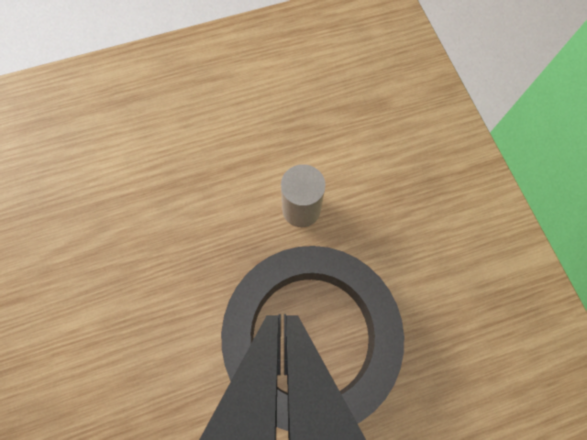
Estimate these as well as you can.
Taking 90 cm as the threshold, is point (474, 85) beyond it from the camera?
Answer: Yes
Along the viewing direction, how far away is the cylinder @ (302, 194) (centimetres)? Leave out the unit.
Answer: 27.0
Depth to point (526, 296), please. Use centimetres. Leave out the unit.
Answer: 29.6
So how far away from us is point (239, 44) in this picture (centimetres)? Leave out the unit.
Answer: 36.2
